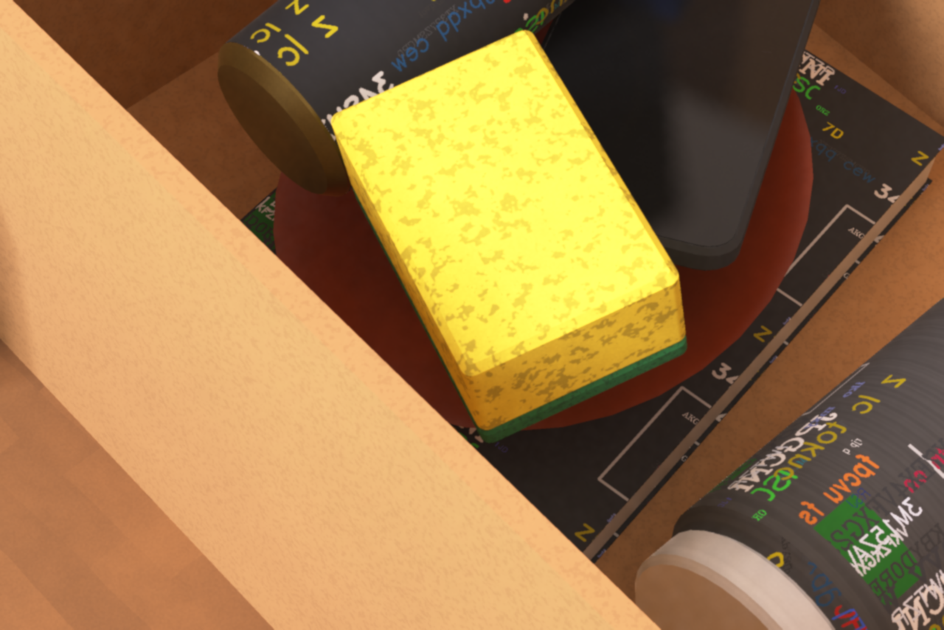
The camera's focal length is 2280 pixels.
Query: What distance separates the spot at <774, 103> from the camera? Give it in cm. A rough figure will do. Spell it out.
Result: Sixty-five centimetres
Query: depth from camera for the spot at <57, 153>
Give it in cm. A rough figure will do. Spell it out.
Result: Fifty-seven centimetres
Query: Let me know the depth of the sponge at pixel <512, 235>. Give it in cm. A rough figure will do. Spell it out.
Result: Fifty-six centimetres
